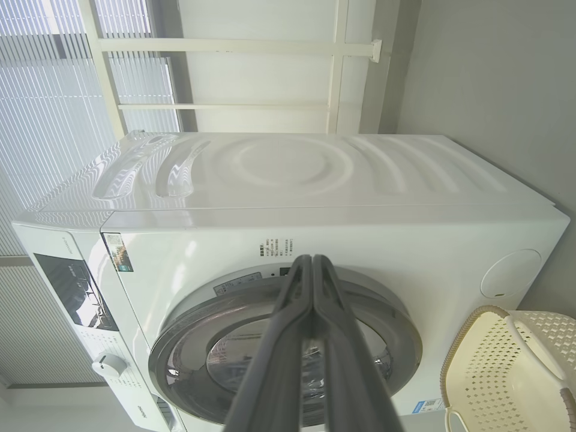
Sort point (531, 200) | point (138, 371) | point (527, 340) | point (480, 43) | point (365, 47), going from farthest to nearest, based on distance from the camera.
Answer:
point (365, 47) > point (480, 43) > point (138, 371) > point (531, 200) > point (527, 340)

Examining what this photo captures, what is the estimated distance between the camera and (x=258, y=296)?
409 mm

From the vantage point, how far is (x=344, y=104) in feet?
4.36

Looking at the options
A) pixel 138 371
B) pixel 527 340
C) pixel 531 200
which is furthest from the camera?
pixel 138 371

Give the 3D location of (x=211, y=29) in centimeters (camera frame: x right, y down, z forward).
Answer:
(-28.9, -70.2, 116.8)

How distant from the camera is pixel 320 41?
1.19 metres

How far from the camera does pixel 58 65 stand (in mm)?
1206

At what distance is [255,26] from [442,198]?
1.04 m

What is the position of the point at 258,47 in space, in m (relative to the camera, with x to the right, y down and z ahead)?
(-0.110, -0.627, 1.148)

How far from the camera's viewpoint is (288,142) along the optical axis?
0.71m

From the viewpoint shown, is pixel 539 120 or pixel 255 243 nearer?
pixel 255 243

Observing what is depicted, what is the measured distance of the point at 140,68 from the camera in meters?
1.23

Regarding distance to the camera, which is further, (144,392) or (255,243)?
(144,392)

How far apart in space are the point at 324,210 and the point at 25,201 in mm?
1663

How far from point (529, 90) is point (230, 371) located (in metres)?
0.79

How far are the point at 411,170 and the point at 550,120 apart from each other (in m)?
0.25

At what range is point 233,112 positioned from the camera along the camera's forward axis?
1.33 m

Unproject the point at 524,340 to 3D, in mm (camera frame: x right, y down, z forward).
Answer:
(325, 170, 372)

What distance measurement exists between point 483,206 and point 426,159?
21.7 cm

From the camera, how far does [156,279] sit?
1.466 ft

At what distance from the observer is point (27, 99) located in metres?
1.26

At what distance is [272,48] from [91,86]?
0.75m

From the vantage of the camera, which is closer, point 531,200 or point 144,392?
point 531,200
